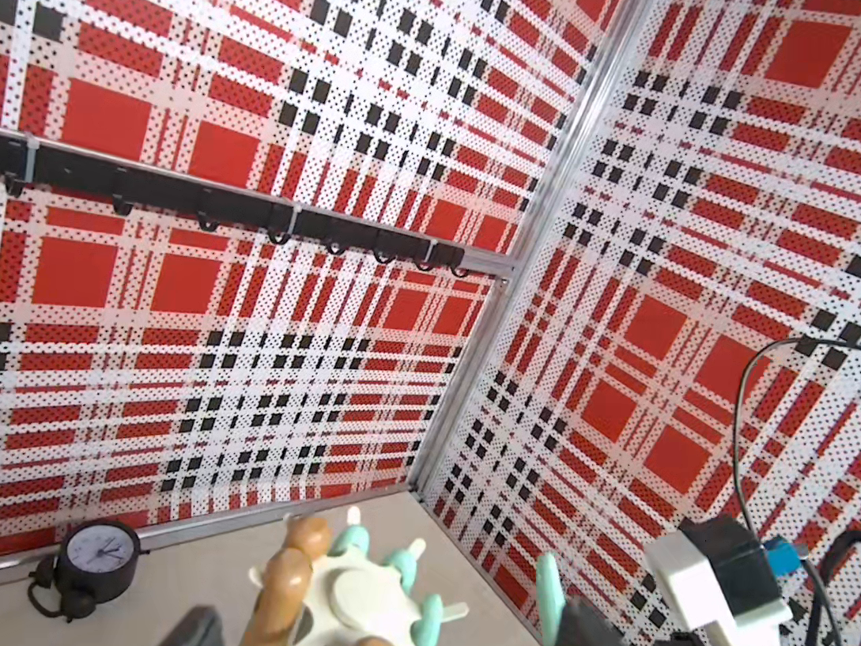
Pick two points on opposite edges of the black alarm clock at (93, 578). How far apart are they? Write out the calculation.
Physical span: about 8.2 cm
Edge pixels: (61, 545), (112, 598)
Span in pixels = sqrt((112 - 61)^2 + (598 - 545)^2) = 74 px
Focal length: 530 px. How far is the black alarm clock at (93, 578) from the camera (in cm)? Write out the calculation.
Depth = focal length * physical span / span in pixels = 530 * 8.2 / 74 = 58.7 cm
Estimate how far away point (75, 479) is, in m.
0.67
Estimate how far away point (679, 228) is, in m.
0.78
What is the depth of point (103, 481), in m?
0.70
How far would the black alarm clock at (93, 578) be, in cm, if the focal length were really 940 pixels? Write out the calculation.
Depth = focal length * physical span / span in pixels = 940 * 8.2 / 74 = 104.2 cm
